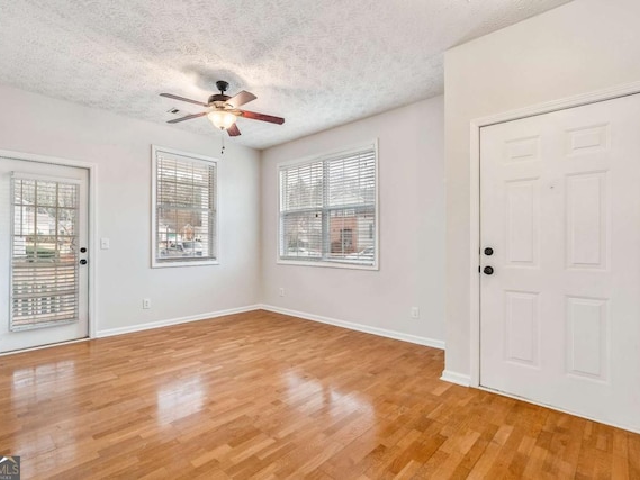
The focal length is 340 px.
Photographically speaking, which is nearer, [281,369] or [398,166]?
[281,369]

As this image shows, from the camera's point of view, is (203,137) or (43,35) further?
(203,137)

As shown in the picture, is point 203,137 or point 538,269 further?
point 203,137

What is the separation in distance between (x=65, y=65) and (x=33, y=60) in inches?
9.5

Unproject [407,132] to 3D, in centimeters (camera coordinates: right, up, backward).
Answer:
(101, 125, -398)

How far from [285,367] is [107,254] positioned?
2.65m

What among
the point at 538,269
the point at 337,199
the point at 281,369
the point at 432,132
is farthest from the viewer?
the point at 337,199

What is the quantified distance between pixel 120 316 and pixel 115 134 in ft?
7.44

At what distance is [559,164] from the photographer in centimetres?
240

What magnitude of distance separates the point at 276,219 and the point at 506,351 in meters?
3.83

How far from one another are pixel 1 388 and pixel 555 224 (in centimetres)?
432

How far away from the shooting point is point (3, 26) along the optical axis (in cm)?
243

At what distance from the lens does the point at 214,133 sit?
492 cm

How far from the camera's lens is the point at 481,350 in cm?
272

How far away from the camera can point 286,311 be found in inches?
211

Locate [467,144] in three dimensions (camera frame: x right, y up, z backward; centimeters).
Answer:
(119, 77, -279)

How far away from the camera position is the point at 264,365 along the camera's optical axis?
3.15 metres

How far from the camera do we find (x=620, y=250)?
2.19m

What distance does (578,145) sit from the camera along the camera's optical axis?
2.34m

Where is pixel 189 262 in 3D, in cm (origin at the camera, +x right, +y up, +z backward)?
(-189, -33, -484)

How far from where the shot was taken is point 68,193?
12.5 feet

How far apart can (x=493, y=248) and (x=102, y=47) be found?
11.5 feet

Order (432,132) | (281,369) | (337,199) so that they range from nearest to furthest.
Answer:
1. (281,369)
2. (432,132)
3. (337,199)
